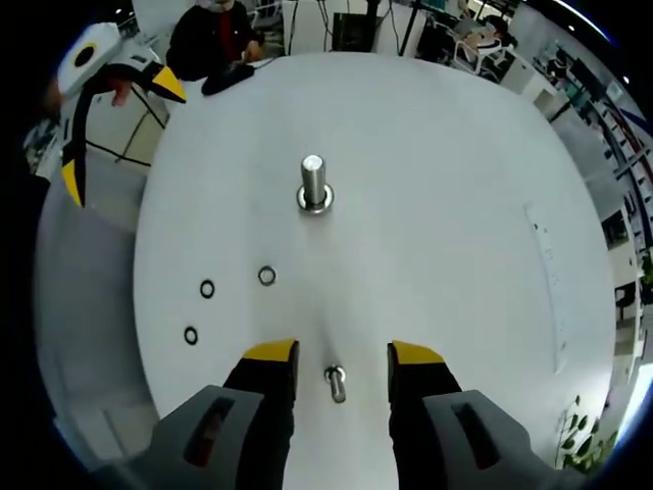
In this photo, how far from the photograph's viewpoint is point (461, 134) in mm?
275

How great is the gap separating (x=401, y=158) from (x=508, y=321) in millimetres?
245

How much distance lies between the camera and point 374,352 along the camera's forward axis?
0.179m

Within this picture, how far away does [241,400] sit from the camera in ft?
0.188

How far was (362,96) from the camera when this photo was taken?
28.2 centimetres

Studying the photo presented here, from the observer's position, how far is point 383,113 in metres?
0.271

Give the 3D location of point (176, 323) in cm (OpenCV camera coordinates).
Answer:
(-16.6, 7.7, 17.3)

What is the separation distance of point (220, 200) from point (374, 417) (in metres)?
0.277

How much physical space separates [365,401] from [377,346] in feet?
0.185

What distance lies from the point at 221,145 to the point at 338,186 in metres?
0.172

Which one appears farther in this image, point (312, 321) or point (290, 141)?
point (290, 141)

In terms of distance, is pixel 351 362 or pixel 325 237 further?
pixel 325 237

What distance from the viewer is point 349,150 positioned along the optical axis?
24.3 centimetres

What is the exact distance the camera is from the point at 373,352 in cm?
17.9

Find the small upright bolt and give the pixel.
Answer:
(335, 381)

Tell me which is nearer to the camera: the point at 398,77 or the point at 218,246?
the point at 218,246

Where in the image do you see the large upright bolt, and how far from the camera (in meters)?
(313,186), 0.173 meters

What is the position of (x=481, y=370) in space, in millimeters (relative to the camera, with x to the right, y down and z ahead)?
(165, 135, 173)

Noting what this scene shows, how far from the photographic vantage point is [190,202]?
0.213 metres
